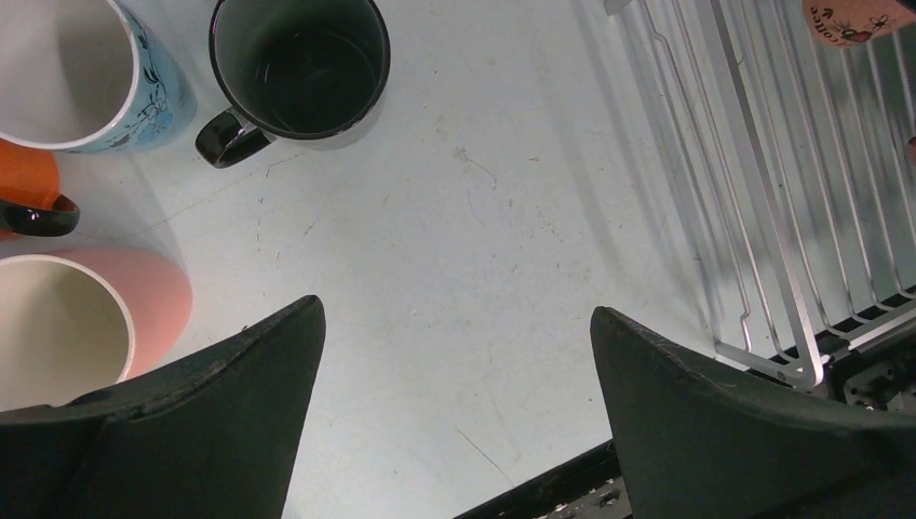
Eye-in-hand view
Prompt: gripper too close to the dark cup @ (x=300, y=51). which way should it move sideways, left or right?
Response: Right.

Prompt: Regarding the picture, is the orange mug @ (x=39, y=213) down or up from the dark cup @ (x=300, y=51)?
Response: Down.

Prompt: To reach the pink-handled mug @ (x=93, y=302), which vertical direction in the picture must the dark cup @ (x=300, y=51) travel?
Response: Down.

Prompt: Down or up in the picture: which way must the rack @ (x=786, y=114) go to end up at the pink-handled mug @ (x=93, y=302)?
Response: Down.

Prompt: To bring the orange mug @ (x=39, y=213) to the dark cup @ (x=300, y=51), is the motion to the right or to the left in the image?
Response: Right.

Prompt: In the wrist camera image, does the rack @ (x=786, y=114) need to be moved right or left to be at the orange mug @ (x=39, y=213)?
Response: Left.

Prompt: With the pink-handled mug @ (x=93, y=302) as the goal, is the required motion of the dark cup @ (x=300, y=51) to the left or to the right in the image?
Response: Left.

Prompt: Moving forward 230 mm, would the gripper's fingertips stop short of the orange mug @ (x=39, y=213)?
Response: No.

